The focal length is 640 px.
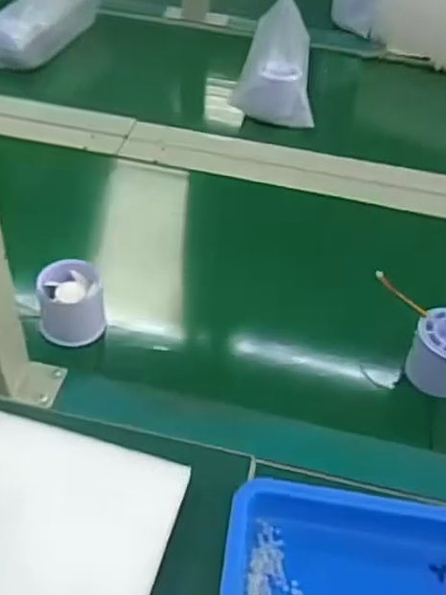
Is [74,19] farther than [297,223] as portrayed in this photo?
Yes

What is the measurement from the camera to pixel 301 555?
41.3 cm

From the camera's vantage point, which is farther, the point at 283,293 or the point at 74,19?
the point at 74,19

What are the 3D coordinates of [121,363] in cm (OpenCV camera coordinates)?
(-9.2, 6.0, 57.6)

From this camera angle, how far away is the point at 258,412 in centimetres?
57.2

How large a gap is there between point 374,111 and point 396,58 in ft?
0.466

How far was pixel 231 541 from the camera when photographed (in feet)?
1.313

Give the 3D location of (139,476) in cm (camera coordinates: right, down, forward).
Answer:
(-5.6, 11.9, 42.5)

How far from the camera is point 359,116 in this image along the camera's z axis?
1111 mm

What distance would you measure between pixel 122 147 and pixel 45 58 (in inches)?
8.52

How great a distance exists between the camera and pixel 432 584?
1.335 ft

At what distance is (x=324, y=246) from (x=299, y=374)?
25.1cm

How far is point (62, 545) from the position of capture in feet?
1.336

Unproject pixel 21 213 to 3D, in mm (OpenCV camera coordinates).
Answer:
(-236, -99, 741)

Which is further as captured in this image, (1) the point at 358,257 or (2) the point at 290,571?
(1) the point at 358,257

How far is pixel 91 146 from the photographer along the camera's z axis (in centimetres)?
74.3

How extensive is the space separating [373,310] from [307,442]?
260 millimetres

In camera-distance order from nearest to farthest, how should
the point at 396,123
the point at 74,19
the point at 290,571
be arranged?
the point at 290,571
the point at 74,19
the point at 396,123

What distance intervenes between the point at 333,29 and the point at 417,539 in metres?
0.852

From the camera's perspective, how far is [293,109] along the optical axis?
2.589 ft

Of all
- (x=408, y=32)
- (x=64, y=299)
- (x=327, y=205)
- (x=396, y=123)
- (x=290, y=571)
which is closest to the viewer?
(x=290, y=571)

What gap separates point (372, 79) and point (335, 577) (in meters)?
0.875

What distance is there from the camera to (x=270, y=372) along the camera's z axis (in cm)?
57.4
